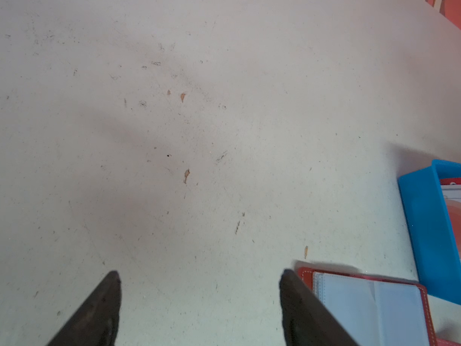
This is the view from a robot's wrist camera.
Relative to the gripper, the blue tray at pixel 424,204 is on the right.
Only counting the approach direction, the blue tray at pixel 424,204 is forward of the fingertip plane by 14 centimetres.
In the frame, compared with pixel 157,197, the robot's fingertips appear lower.
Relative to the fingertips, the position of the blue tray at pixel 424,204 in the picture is higher.
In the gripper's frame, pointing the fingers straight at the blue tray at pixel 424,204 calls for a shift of 23 centimetres to the right and 8 centimetres down.
